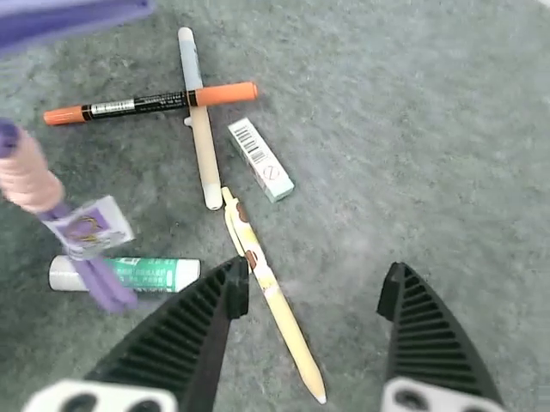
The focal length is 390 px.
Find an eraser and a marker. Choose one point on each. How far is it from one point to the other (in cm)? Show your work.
Eraser: at (259, 160), depth ~ 26.4 cm
Marker: at (150, 102), depth ~ 26.5 cm
Difference in the image plane ~ 8.4 cm
Depth difference = 26.5 - 26.4 = 0.1 cm
Total distance = sqrt(difference in the image plane**2 + depth difference**2) = sqrt(8.4**2 + 0.1**2) = 8.4 cm
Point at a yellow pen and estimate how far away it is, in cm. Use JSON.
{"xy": [267, 293], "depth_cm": 23.8}
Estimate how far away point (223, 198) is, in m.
0.267
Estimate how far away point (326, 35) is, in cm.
33.1
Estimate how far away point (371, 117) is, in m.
0.309
